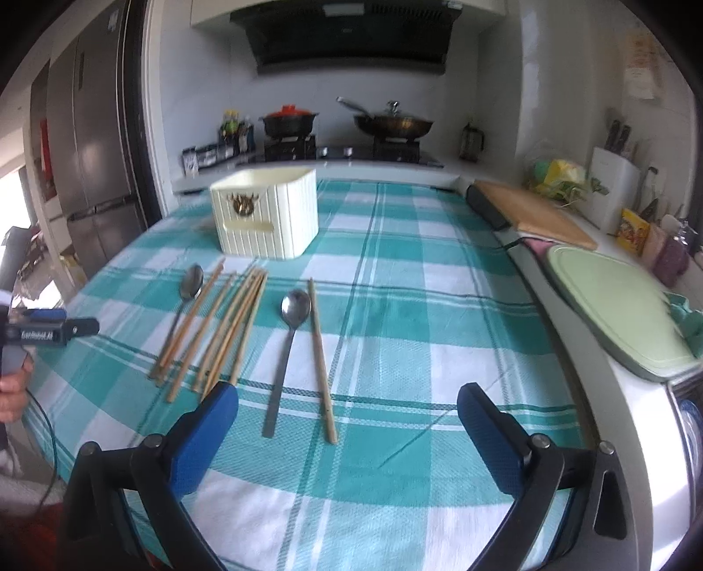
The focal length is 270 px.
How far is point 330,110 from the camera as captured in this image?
1080 millimetres

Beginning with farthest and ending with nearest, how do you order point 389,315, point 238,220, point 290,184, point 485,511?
point 238,220
point 290,184
point 389,315
point 485,511

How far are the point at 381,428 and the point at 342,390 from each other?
5.2 centimetres

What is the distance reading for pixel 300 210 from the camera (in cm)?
39.1

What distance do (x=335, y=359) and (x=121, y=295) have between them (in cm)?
40.1

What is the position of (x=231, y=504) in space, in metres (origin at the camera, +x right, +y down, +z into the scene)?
(-0.088, 0.154, 0.151)

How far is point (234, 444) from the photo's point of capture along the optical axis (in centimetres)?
19.3

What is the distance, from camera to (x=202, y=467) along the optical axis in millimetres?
73

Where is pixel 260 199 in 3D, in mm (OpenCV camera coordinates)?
(-125, -151, 360)

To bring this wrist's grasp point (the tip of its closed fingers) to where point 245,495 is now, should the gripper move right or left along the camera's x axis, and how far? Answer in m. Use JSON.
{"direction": "left", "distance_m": 0.078}

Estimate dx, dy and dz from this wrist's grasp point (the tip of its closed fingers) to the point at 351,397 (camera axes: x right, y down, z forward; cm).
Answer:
(0.3, 5.0, 10.7)

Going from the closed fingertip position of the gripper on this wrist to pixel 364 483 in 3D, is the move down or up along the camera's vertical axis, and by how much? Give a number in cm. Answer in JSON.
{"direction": "down", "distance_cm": 10.1}

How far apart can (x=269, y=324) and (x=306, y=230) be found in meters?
0.187

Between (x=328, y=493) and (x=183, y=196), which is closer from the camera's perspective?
(x=328, y=493)

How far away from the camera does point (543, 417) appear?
0.200 metres

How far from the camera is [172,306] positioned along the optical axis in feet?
1.103

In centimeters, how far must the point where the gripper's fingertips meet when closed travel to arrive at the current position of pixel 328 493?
11.3

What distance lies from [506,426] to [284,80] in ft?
4.972

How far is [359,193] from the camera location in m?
0.692

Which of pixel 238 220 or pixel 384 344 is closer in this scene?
pixel 384 344

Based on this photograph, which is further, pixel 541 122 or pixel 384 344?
pixel 541 122

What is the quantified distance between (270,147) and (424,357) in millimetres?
1045

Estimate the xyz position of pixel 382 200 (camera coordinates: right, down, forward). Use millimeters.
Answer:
(92, -265, 654)

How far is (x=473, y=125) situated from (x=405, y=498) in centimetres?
141.2

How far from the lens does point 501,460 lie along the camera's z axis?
0.221 ft

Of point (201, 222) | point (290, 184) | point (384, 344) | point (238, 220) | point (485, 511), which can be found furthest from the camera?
point (201, 222)

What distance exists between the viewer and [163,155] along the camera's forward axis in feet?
2.333
